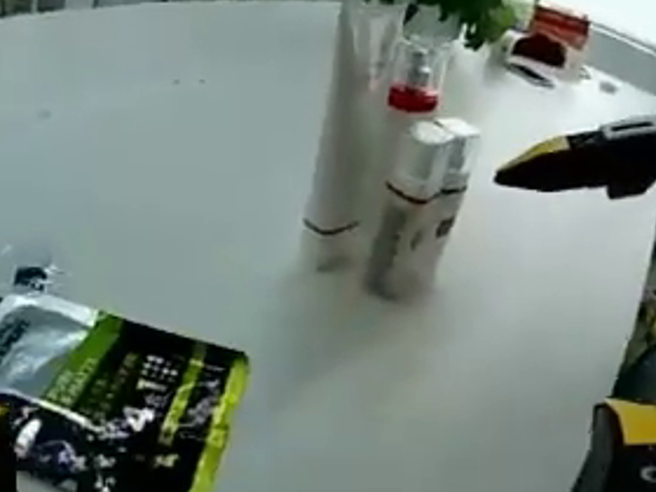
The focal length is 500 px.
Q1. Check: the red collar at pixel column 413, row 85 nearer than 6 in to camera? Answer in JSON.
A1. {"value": false}

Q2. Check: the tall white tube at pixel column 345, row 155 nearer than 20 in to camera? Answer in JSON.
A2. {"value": true}

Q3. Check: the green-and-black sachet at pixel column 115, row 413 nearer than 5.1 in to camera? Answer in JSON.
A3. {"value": false}

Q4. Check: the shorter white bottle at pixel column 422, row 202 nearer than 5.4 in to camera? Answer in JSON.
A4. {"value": false}

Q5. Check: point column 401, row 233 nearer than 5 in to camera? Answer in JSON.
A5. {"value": false}

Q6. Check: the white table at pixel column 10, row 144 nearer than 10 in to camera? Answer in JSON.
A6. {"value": false}

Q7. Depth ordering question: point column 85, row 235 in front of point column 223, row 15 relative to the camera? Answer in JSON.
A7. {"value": true}

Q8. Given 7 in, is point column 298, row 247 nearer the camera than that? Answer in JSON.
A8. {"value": false}

